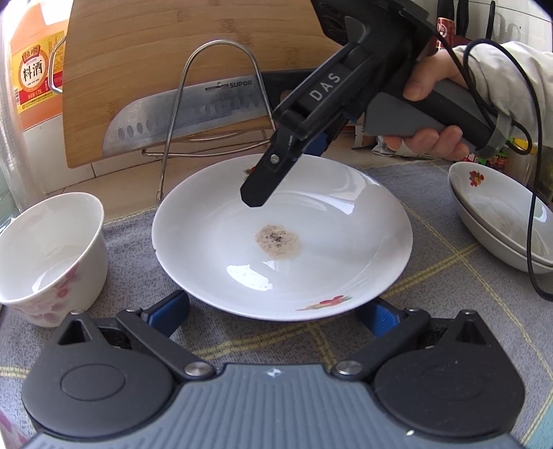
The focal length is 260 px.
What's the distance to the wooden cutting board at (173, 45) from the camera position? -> ~196 millimeters.
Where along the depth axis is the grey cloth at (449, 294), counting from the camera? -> ~150 millimeters.
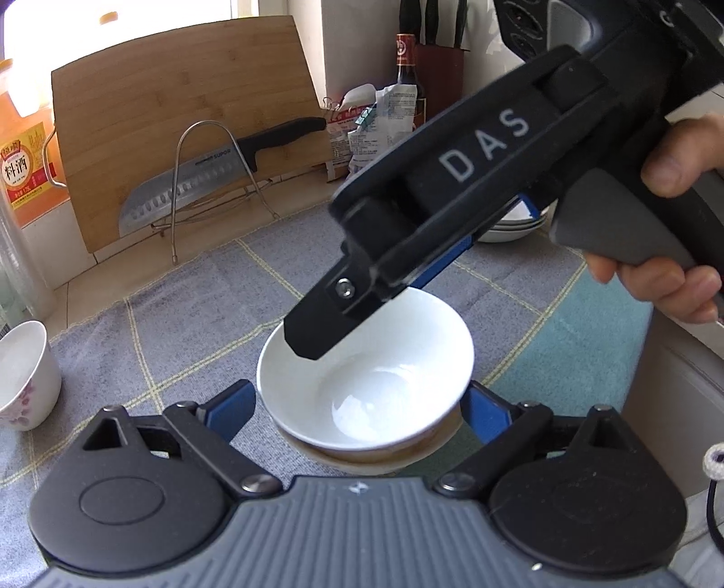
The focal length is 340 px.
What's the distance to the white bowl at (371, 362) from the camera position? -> ~184 millimeters.
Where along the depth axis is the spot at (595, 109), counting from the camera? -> ~51 millimeters.
